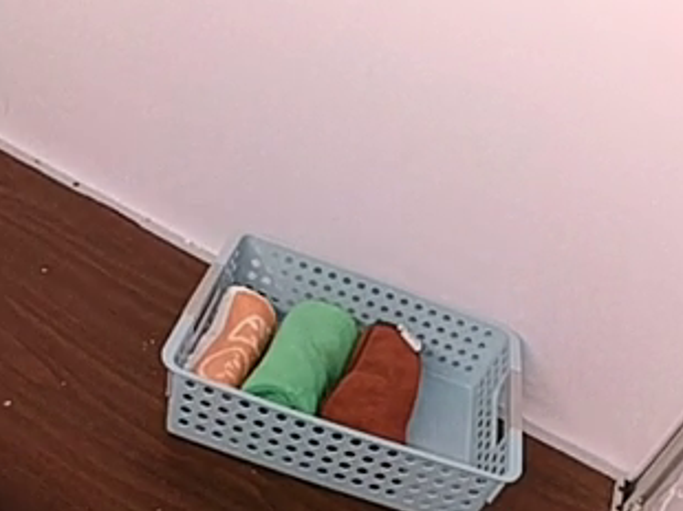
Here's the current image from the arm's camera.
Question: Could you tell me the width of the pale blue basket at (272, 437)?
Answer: The true width of the pale blue basket at (272, 437) is 293 mm.

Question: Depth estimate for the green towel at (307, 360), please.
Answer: Along the camera's viewing axis, the green towel at (307, 360) is 605 mm out.

